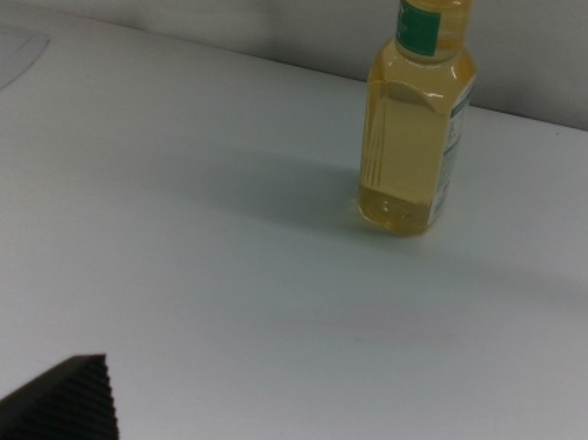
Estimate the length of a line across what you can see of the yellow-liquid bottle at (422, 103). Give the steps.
True span ~ 5.9 cm
Endpoints: (369, 91), (463, 113)
Apparent span = sqrt((463 - 369)**2 + (113 - 91)**2) = 97 px
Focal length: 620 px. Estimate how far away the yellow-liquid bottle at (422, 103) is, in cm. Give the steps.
Distance = focal length * true span / apparent span = 620 * 5.9 / 97 = 37.7 cm
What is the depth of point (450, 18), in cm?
33.6
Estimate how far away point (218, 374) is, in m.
0.372
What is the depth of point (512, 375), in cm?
38.5
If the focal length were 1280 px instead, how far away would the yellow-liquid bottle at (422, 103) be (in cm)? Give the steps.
Distance = focal length * true span / apparent span = 1280 * 5.9 / 97 = 77.9 cm
